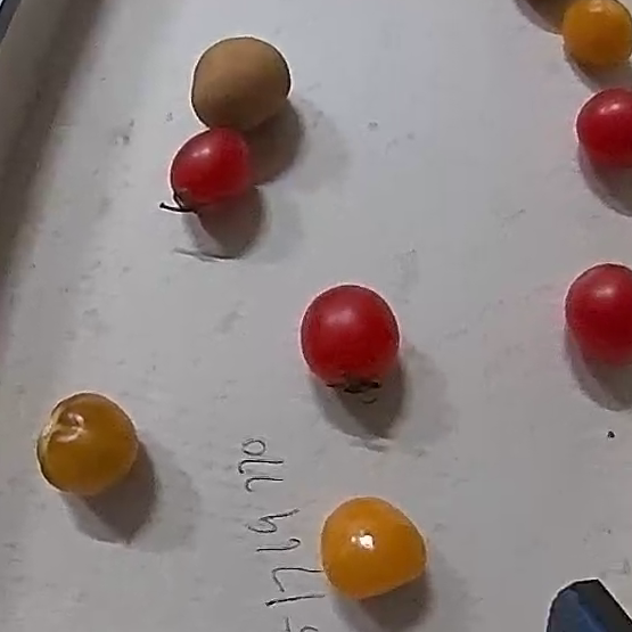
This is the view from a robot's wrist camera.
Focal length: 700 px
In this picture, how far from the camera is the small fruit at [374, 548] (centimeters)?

14.0 cm

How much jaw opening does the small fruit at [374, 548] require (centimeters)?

2.1 cm

